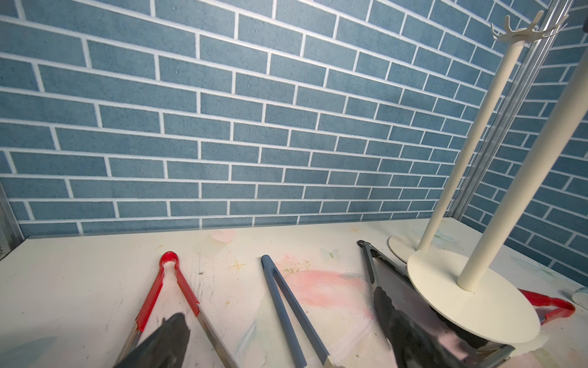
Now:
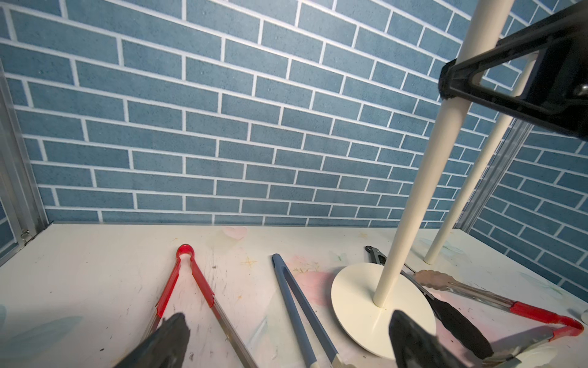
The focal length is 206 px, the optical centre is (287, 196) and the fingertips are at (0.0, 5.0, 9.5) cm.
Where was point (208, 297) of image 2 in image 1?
[193, 305]
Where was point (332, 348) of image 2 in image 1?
[323, 350]
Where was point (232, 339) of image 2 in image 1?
[218, 349]
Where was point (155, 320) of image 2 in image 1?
[135, 335]
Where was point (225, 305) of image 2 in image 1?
[212, 313]
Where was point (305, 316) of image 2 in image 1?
[296, 318]
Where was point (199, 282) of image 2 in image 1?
[184, 291]
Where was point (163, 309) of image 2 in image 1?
[145, 322]
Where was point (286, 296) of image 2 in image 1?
[276, 298]
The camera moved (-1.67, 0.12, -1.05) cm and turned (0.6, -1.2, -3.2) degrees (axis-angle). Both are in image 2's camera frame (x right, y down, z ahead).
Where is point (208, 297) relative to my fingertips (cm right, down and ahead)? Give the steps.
Match in image 1: (193, 305)
Lens distortion: small
Corrected for the turn = (193, 305) rotated by (-0.6, 1.2, 3.2) degrees = (192, 301)
Shift in x = 192 - 208 = -16 px
Pixels from centre = 192 - 287 = -95 px
Depth = (focal length * move right - pixels from centre * move ahead) / shift = (206 * (-1.67) - (-95) * (-1.05)) / (-16) = (-344.02 - 99.75) / (-16) = -443.77 / (-16) = 27.7 cm
Right of the camera ~ -10.7 cm
Down from the camera ~ 12.6 cm
Offset = (right, down, depth) - fingertips = (-10.7, 12.6, 27.7) - (0.0, 5.0, 9.5) = (-10.7, 7.6, 18.2) cm
If I closed now, would that point be between the fingertips? no
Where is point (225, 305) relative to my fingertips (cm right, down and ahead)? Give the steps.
Match in image 1: (212, 313)
Lens distortion: small
Corrected for the turn = (212, 313) rotated by (-0.6, 1.2, 3.2) degrees = (210, 311)
Shift in x = 210 - 225 = -15 px
Pixels from centre = 210 - 287 = -77 px
Depth = (focal length * move right - pixels from centre * move ahead) / shift = (206 * (-1.67) - (-77) * (-1.05)) / (-15) = (-344.02 - 80.85) / (-15) = -424.87 / (-15) = 28.3 cm
Right of the camera ~ -8.4 cm
Down from the camera ~ 13.9 cm
Offset = (right, down, depth) - fingertips = (-8.4, 13.9, 28.3) - (0.0, 5.0, 9.5) = (-8.4, 8.9, 18.8) cm
If I closed now, would that point be between the fingertips? no
